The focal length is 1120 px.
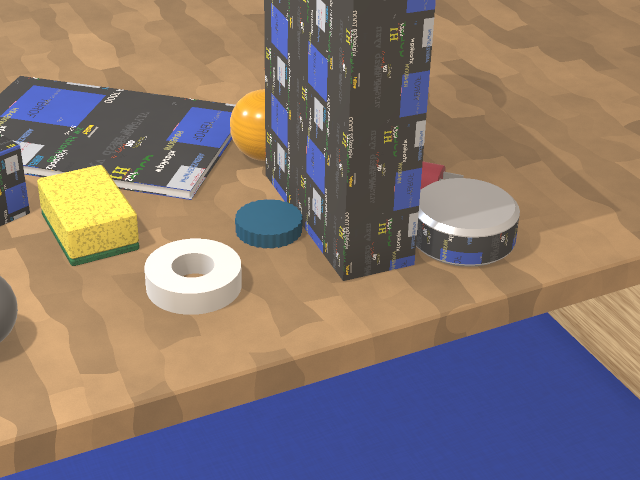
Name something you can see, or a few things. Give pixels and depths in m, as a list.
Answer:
- book [116, 134]: 1.023 m
- sponge [88, 215]: 0.861 m

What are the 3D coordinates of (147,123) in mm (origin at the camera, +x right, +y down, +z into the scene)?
(-160, -108, 1042)

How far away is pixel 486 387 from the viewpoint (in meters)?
1.85

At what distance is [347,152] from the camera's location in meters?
0.79

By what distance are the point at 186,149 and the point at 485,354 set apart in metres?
1.04

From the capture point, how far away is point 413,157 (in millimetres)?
817

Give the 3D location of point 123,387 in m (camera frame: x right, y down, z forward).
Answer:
(-0.131, 0.099, 0.749)

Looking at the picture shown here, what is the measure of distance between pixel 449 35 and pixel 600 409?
2.676 ft

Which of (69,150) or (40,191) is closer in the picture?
(40,191)

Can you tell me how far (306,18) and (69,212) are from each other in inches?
9.28

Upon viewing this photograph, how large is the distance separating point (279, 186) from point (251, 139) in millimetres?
52

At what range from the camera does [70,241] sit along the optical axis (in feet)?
2.79

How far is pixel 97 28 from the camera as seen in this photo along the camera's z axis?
4.095ft

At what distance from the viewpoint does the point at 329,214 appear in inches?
33.56

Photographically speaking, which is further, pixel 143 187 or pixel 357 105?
pixel 143 187

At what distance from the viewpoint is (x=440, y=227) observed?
860 mm

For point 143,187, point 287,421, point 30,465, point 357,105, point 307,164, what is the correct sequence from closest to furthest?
1. point 30,465
2. point 357,105
3. point 307,164
4. point 143,187
5. point 287,421

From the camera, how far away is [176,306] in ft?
2.67
